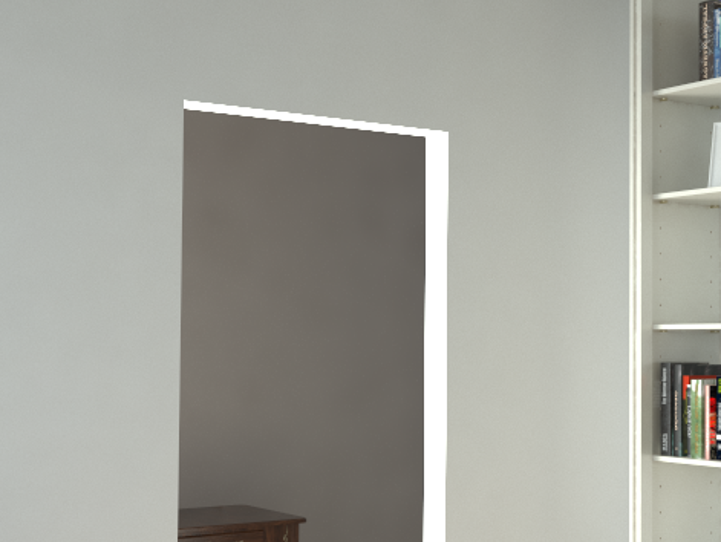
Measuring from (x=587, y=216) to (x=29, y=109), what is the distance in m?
1.92

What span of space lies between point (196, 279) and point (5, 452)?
2131mm

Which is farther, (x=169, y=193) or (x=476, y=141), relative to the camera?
(x=476, y=141)

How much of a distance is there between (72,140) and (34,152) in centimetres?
11

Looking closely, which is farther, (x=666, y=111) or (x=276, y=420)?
(x=276, y=420)

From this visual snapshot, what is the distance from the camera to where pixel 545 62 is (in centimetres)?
454

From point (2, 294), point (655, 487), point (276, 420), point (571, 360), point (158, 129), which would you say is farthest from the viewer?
point (276, 420)

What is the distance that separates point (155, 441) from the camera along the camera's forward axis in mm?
3759

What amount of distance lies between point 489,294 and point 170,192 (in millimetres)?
1133

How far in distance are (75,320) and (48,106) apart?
0.57 m

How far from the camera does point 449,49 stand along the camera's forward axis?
4.34 meters

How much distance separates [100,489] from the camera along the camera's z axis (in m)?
3.67

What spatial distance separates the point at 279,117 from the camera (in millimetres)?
4096

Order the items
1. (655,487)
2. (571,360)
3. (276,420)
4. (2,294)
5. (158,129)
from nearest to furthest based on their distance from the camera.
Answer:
(2,294), (158,129), (655,487), (571,360), (276,420)

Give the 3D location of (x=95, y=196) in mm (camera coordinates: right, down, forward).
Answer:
(-703, -197, 3702)

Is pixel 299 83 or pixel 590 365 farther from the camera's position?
pixel 590 365

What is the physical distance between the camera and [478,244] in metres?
4.37

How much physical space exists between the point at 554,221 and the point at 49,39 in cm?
177

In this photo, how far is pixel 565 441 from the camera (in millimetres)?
4521

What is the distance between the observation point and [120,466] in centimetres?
370

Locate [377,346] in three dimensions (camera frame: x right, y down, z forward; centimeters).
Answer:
(8, 34, 606)

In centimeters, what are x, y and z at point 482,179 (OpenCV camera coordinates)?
(40, -29, 438)

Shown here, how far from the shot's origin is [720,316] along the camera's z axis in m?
4.37
